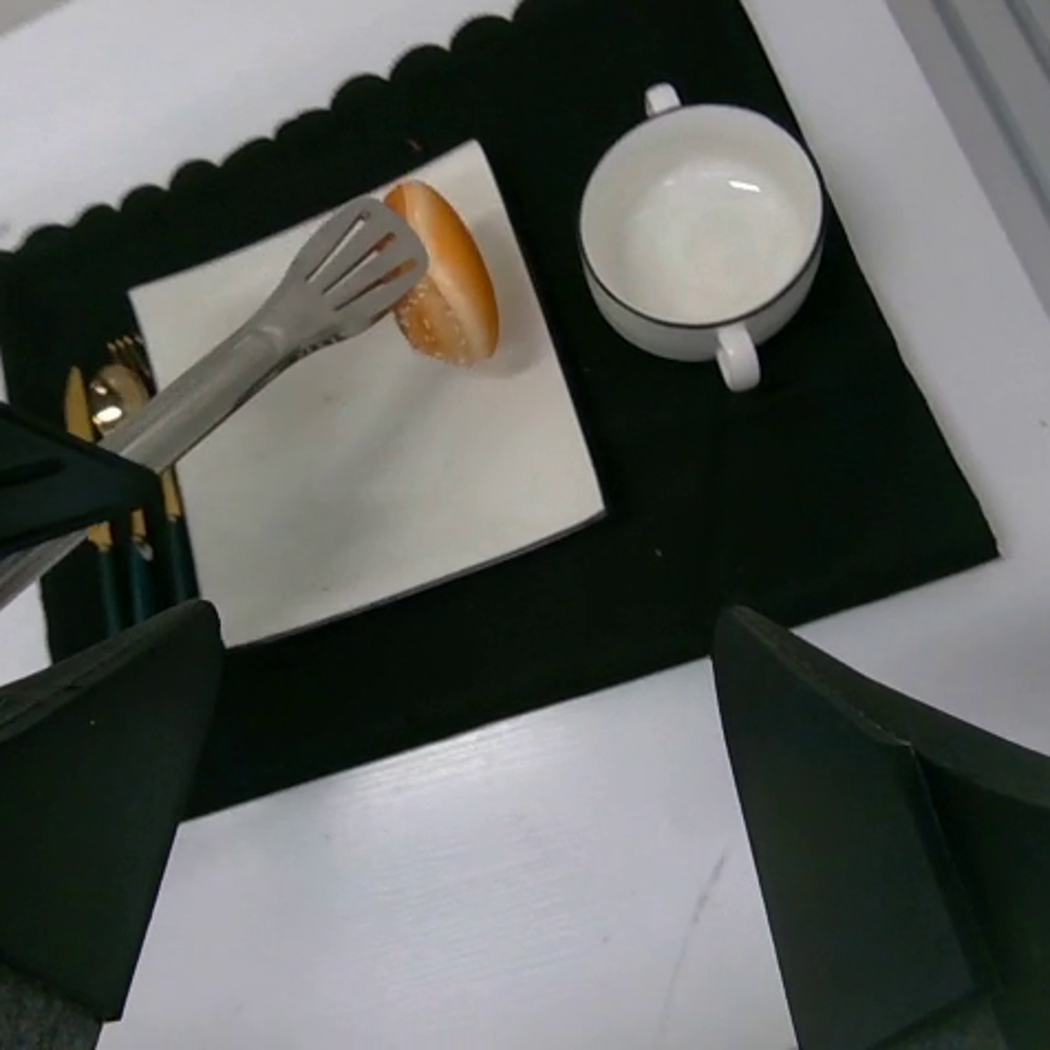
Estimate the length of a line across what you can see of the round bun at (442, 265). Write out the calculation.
Physical span ≈ 7.4 cm
Edge pixels: (437, 192), (450, 359)
Span in pixels = √((450 − 437)² + (359 − 192)²) = 168 px
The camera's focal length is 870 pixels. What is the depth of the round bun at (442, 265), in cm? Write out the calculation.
Depth = focal length × physical span ÷ span in pixels = 870 × 7.4 ÷ 168 = 38.3 cm
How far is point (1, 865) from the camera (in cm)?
8.8
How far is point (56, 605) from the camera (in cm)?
47.5
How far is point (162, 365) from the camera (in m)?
0.469
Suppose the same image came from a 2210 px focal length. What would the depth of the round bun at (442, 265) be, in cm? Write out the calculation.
Depth = focal length × physical span ÷ span in pixels = 2210 × 7.4 ÷ 168 = 97.3 cm
